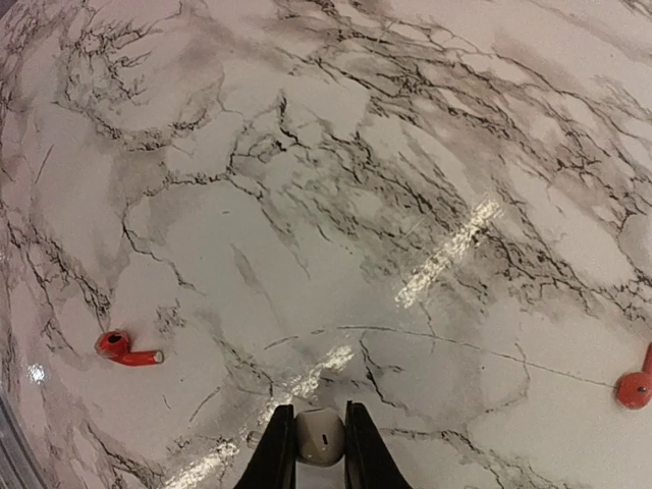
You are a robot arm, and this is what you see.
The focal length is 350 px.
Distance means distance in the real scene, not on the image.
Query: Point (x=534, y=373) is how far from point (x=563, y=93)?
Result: roughly 0.131 m
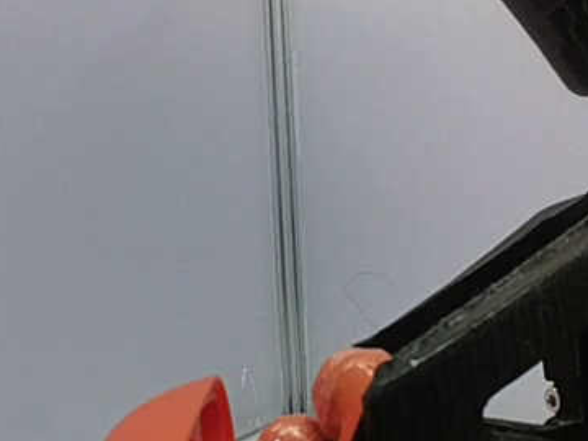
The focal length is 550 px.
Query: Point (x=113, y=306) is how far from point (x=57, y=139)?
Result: roughly 0.225 m
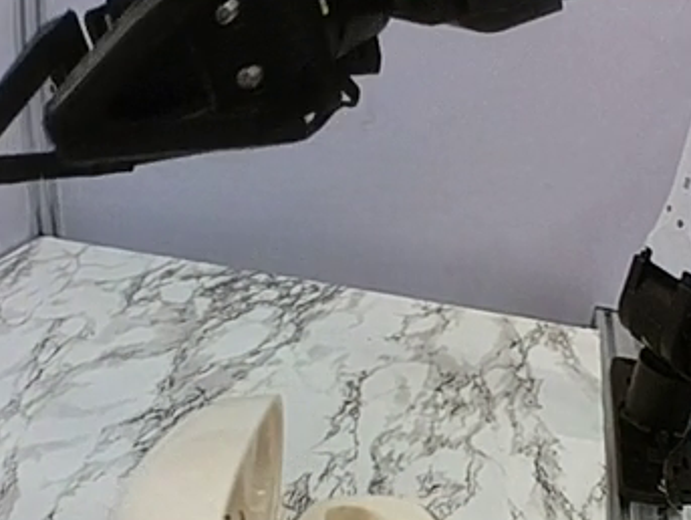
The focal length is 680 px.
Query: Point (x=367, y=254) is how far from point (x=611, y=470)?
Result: roughly 0.396 m
